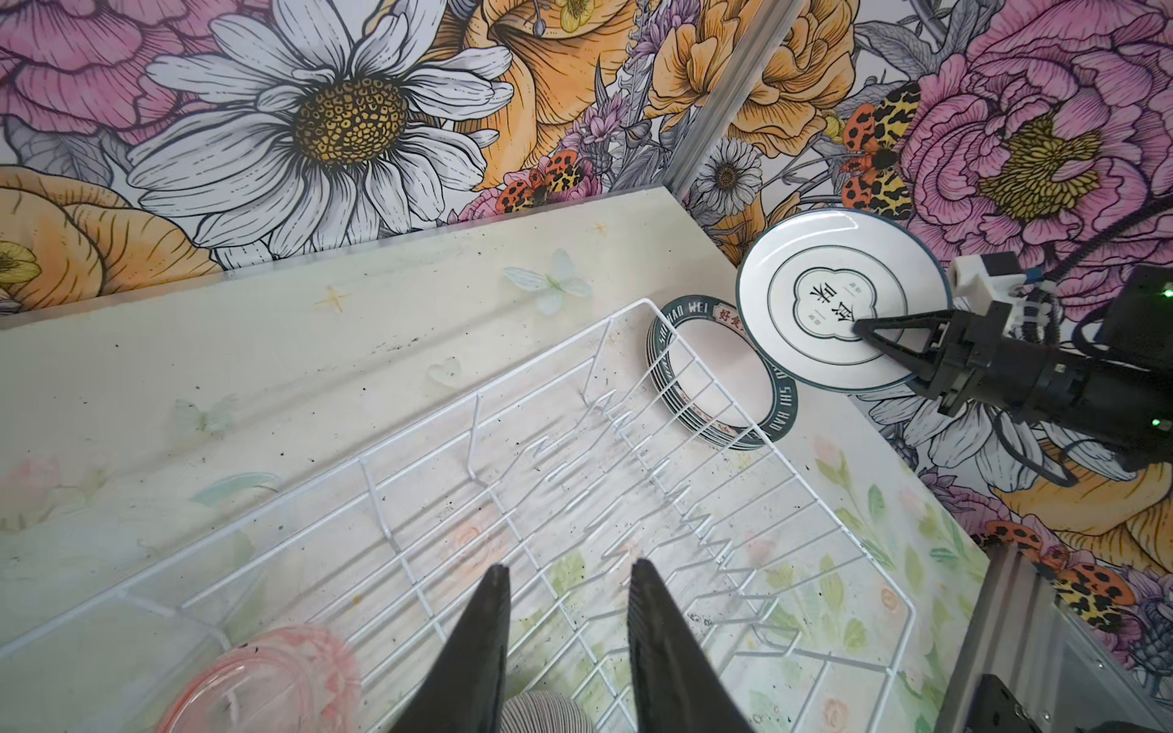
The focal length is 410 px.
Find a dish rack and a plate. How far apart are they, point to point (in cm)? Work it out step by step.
Dish rack: at (556, 477), depth: about 40.7 cm
Plate: at (837, 268), depth: about 44.1 cm
Offset in the image plane: about 36.0 cm
Depth offset = 44.1 - 40.7 = 3.4 cm
Straight-line distance = sqrt(offset in the image plane^2 + depth offset^2) = sqrt(36.0^2 + 3.4^2) = 36.2 cm
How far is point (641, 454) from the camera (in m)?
0.451
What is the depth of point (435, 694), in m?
0.061
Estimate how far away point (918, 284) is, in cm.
40.9
